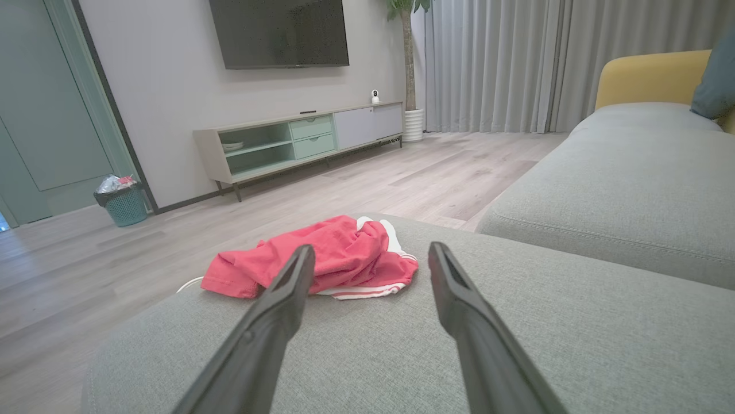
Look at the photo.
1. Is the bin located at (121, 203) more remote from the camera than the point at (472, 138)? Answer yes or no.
no
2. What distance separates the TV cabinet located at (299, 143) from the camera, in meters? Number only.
2.26
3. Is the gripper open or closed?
The gripper is open.
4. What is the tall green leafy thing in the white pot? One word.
Plant
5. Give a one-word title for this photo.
Lounge
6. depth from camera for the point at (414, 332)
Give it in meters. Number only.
0.25
